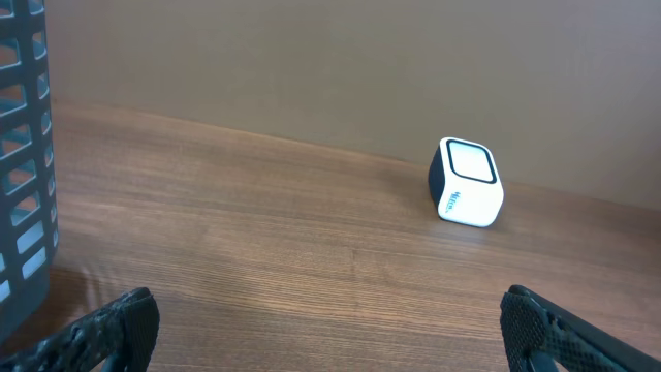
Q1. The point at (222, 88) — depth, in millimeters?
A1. 567 millimeters.

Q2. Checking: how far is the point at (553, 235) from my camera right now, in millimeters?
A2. 526 millimeters.

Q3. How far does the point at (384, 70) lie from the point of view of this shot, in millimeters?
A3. 559 millimeters.

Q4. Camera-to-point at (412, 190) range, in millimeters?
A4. 547 millimeters.

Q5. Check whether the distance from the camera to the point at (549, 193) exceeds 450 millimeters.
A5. Yes.

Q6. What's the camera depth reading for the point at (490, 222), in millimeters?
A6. 489 millimeters.

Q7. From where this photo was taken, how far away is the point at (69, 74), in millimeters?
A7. 548 millimeters.

